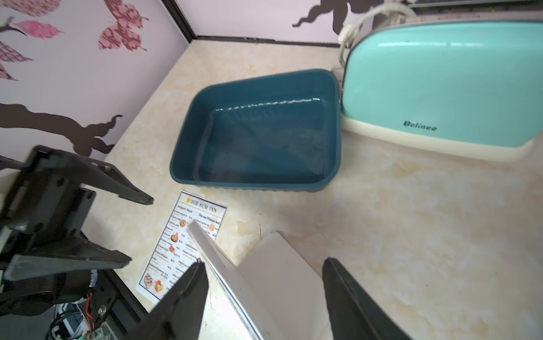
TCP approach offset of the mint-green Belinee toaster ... 19 cm
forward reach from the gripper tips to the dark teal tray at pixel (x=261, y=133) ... 39 cm
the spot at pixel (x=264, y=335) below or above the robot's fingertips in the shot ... below
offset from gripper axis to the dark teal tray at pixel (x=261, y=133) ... left 1 cm / down 6 cm
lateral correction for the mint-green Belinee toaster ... right 22 cm
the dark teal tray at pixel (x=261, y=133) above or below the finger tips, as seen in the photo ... above
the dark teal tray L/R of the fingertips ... left
